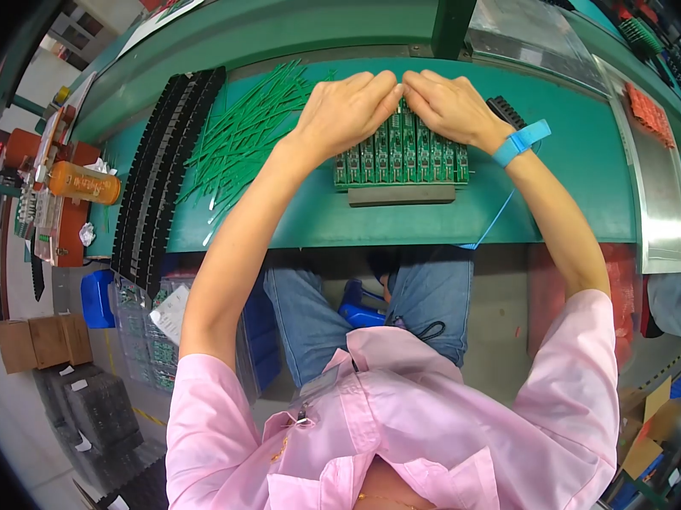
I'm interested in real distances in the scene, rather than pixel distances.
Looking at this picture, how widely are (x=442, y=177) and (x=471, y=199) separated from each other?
0.06 metres

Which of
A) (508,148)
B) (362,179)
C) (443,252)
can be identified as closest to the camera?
(508,148)

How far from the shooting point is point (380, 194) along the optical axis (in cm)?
30.6

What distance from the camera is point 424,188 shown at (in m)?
0.30

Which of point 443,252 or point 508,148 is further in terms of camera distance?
point 443,252

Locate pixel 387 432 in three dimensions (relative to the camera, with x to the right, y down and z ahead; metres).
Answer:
(0.046, 0.182, 0.220)

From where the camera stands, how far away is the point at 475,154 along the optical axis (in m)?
0.31

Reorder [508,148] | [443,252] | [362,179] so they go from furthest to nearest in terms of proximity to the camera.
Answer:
1. [443,252]
2. [362,179]
3. [508,148]

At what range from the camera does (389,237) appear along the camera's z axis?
0.33 m

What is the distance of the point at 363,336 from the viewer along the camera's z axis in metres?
0.48

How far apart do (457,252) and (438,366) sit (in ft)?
0.79

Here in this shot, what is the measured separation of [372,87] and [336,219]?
174mm

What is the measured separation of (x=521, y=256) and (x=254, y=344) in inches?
42.19

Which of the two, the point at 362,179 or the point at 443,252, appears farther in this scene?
the point at 443,252

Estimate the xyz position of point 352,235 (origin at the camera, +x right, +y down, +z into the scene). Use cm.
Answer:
(1.5, -2.5, 33.1)

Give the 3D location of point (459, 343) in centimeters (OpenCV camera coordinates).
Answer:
(24.8, 18.7, 48.4)

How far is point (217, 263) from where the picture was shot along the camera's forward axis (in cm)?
23.5

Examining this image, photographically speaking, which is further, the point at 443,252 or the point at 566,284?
the point at 443,252

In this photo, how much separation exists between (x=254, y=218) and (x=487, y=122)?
261 millimetres

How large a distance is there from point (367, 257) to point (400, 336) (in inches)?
24.43

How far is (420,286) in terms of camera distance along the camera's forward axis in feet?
1.74

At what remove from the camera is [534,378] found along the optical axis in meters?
0.19

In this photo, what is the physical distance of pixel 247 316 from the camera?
742 millimetres
